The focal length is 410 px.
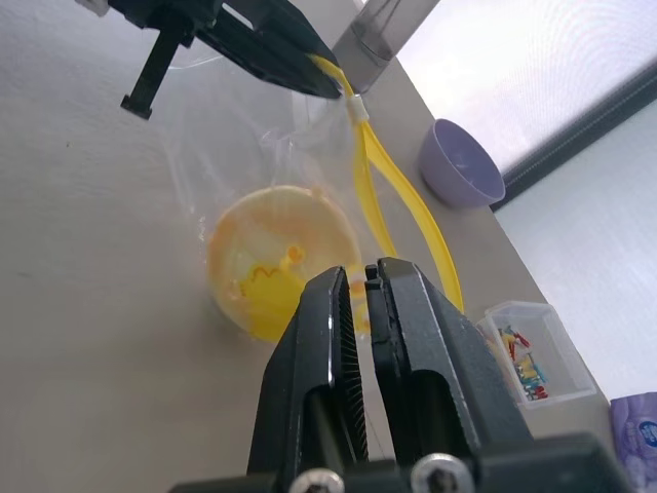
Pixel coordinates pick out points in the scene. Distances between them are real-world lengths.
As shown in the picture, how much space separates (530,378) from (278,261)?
36.5 cm

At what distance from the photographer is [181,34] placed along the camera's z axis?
0.189 meters

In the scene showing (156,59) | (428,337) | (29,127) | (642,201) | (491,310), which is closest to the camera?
(428,337)

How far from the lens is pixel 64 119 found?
0.256 m

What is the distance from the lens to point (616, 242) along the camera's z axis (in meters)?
0.728

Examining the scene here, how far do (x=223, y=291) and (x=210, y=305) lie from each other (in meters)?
0.032

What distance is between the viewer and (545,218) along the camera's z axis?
81.2 centimetres

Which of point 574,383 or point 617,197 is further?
point 617,197

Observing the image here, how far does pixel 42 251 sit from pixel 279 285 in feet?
0.417

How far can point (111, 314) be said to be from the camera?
21.3 centimetres

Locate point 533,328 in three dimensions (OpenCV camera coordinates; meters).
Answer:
(0.246, 0.099, 0.476)

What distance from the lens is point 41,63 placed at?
10.51 inches

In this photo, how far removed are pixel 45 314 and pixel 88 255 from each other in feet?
0.133

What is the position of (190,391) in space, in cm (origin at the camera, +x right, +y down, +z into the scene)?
(-7.4, 8.0, 21.7)

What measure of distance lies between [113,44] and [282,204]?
0.783ft

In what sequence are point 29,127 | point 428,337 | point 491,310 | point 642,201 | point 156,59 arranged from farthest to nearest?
1. point 642,201
2. point 491,310
3. point 29,127
4. point 156,59
5. point 428,337

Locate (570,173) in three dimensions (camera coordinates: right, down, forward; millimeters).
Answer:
(479, -141, 787)

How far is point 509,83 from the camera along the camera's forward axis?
0.845 metres

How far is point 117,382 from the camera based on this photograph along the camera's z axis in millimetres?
197

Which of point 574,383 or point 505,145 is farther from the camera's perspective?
point 505,145

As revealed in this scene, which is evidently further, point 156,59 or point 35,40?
point 35,40

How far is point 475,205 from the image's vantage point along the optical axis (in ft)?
1.790

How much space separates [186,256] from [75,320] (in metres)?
0.077
